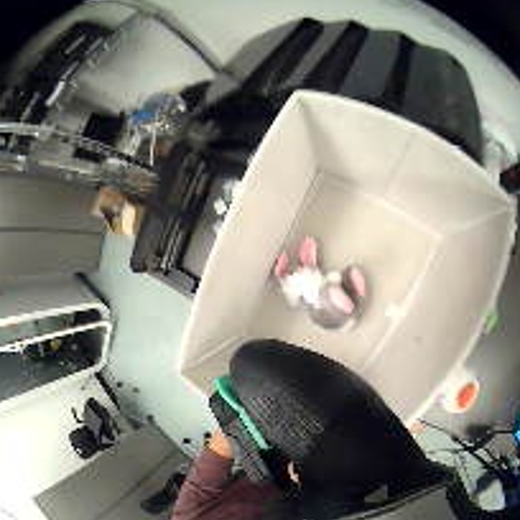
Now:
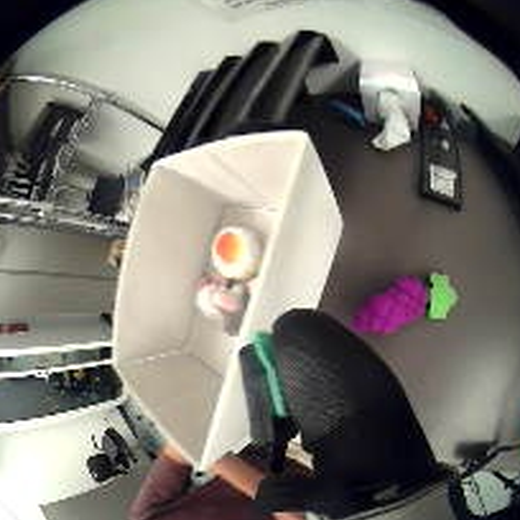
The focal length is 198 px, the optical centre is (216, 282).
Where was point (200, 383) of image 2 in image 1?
hidden
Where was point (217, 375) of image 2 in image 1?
hidden
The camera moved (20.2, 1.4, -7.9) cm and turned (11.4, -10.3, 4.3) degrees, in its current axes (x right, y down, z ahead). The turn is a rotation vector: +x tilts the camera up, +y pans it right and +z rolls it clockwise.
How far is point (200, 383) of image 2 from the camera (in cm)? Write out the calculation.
Match in image 1: hidden, so can't triangulate
Depth ≈ 37.4 cm
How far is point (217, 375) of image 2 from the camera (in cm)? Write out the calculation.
Match in image 1: hidden, so can't triangulate
Depth ≈ 40.2 cm
